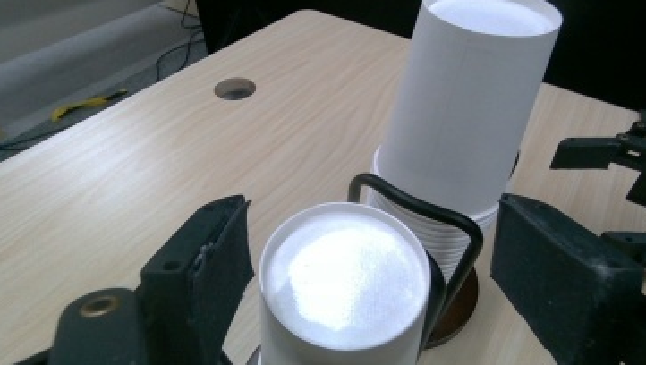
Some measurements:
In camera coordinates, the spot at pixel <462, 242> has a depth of 20 cm.
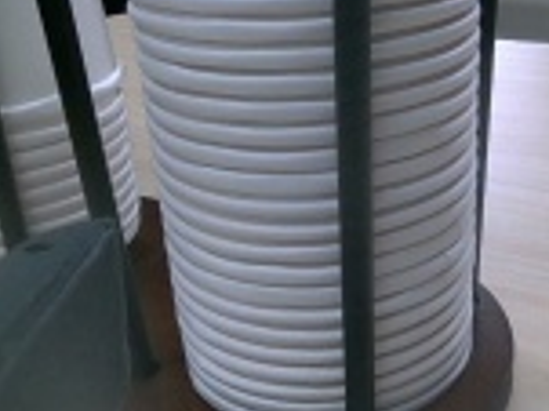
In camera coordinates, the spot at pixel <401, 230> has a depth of 16 cm.
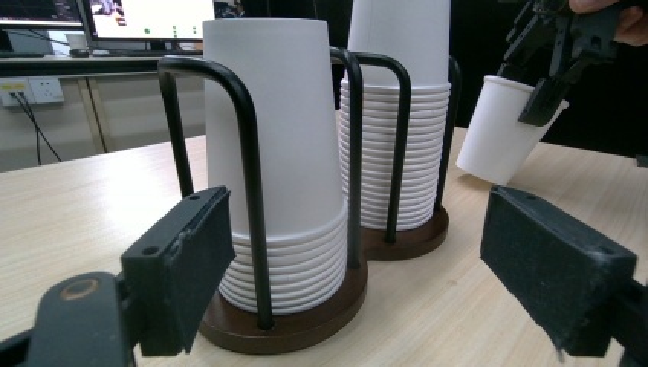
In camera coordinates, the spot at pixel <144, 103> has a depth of 151 cm.
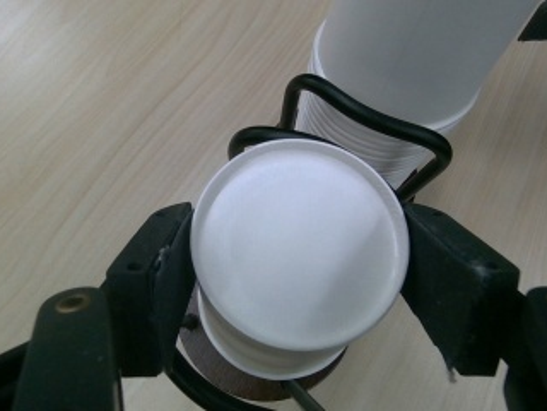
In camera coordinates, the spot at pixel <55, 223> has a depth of 24 cm.
